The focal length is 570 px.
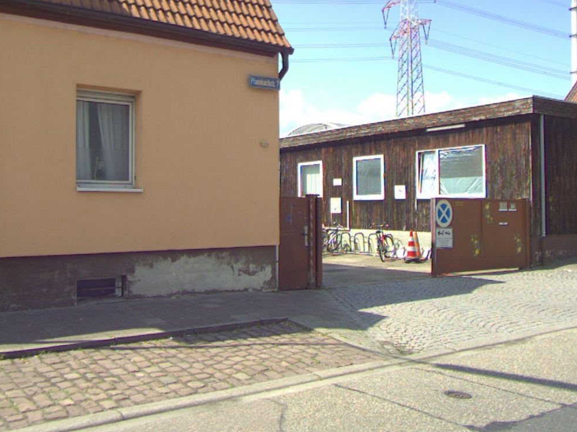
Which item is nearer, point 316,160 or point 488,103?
point 488,103

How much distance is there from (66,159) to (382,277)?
7.08 m

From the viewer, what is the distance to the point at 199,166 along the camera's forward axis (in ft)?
29.7

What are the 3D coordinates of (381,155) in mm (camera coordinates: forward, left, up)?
(19061, -2921, 1896)

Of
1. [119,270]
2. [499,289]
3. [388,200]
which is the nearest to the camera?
[119,270]

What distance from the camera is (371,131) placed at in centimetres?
1939

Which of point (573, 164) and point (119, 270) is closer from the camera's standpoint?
point (119, 270)

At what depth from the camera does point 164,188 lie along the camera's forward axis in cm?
866

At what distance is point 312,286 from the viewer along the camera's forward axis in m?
10.5

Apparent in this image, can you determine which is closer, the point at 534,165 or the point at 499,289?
the point at 499,289

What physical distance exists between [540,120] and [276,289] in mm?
9634

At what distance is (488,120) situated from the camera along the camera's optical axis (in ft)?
53.4

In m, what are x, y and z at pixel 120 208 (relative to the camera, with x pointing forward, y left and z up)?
(8.18, 2.47, 0.10)

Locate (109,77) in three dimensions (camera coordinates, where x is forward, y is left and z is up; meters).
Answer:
(8.02, 2.61, 1.94)

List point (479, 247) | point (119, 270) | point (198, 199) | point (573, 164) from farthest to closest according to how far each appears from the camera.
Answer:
point (573, 164) → point (479, 247) → point (198, 199) → point (119, 270)

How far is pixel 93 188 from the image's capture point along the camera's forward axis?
26.0 ft

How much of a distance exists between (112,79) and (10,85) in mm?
1479

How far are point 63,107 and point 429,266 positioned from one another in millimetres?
8841

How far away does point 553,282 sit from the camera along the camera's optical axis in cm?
1186

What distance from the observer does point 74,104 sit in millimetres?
8183

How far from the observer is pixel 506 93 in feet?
50.8

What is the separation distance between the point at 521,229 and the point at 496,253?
114 cm

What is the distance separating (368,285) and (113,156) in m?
5.17
